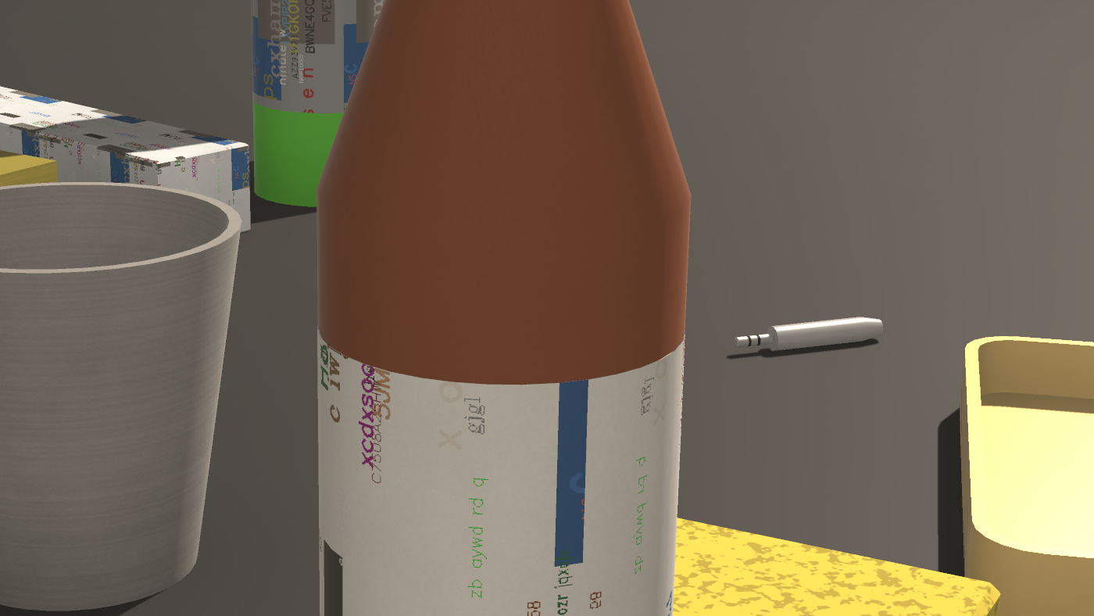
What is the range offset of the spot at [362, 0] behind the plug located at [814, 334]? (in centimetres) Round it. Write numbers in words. fifteen centimetres
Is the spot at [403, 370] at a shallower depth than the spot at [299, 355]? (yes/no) yes
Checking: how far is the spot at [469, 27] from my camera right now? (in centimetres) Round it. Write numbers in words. thirty-one centimetres
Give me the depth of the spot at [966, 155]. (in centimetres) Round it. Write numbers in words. one hundred centimetres
